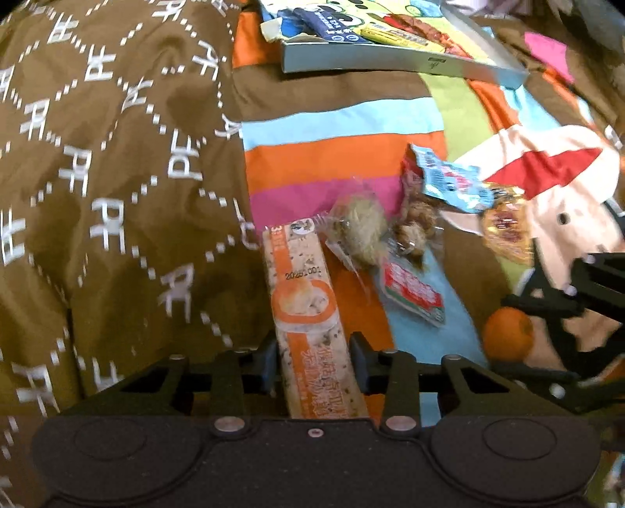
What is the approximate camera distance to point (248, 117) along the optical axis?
242 mm

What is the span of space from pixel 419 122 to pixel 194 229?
229mm

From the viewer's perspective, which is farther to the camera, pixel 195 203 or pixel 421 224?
pixel 421 224

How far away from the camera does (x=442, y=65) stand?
24.6cm

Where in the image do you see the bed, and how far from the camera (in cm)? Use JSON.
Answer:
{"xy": [332, 164], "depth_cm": 22.6}

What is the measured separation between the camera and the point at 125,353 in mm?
135

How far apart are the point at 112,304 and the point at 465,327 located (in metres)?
0.232

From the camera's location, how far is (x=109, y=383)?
0.127 metres

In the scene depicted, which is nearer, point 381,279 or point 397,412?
point 397,412

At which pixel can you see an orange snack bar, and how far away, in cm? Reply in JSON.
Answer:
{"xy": [302, 301], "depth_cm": 14.4}

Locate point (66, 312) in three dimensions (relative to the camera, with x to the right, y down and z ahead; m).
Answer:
(-0.150, 0.025, 0.126)

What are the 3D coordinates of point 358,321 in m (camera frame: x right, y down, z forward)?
(0.027, 0.033, 0.187)

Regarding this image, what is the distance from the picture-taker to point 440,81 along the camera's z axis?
0.859ft

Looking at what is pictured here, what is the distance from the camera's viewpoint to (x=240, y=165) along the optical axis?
213 millimetres

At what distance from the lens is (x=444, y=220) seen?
243 millimetres

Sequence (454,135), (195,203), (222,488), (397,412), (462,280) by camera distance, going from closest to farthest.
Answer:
(222,488)
(397,412)
(195,203)
(462,280)
(454,135)

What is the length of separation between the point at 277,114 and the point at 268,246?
157 mm

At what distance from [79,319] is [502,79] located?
20.08 inches

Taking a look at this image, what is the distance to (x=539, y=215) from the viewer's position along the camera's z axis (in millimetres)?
254
